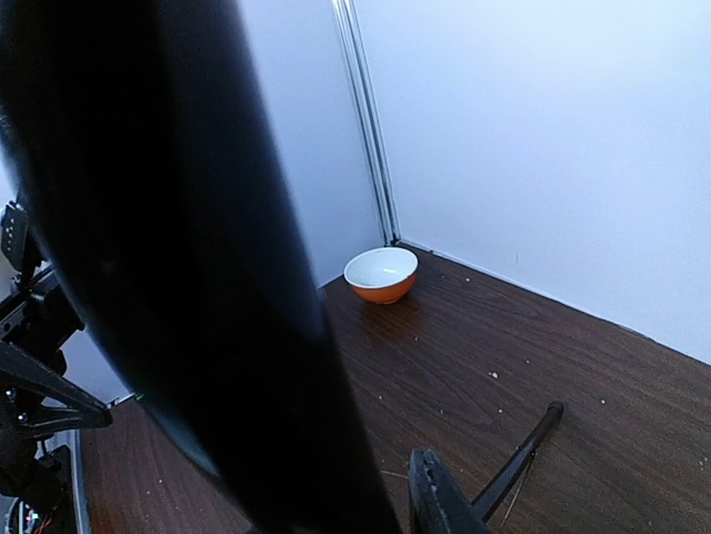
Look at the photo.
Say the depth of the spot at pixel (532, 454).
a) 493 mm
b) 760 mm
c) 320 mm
c
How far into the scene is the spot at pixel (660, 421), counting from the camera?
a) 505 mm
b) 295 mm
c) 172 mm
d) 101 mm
b
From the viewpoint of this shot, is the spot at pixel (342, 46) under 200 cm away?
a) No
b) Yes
b
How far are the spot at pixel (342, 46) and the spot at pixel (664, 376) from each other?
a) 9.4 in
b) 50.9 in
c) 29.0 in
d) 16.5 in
c
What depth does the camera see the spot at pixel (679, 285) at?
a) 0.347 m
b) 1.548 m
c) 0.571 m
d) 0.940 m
a
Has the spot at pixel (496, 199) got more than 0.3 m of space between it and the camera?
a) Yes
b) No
a
